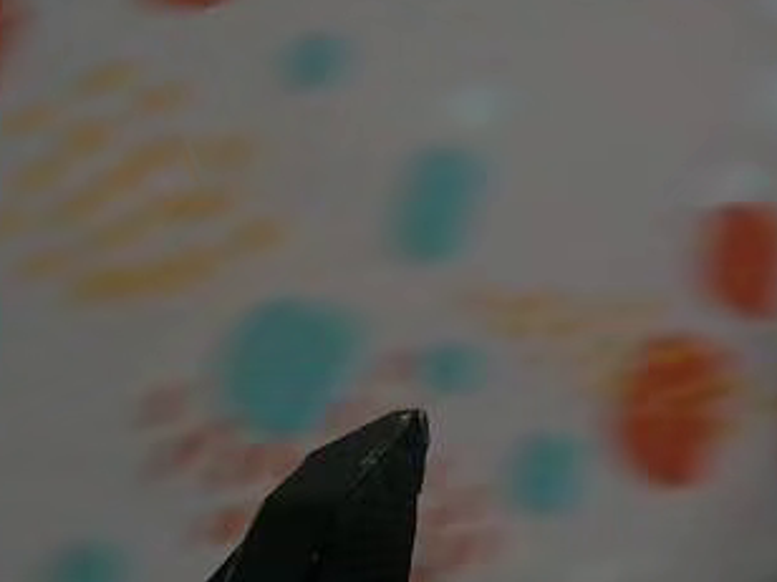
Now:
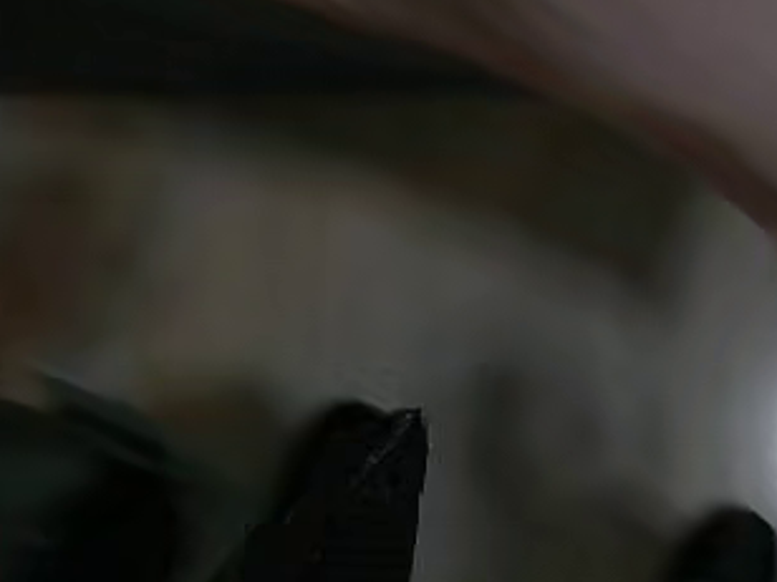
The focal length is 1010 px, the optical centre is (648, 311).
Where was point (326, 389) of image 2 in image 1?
out of view
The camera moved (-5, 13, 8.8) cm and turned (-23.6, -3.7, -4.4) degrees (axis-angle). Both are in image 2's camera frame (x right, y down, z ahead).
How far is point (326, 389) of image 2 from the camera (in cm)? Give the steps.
Match in image 1: out of view, so can't triangulate
Estimated depth ≈ 67.0 cm
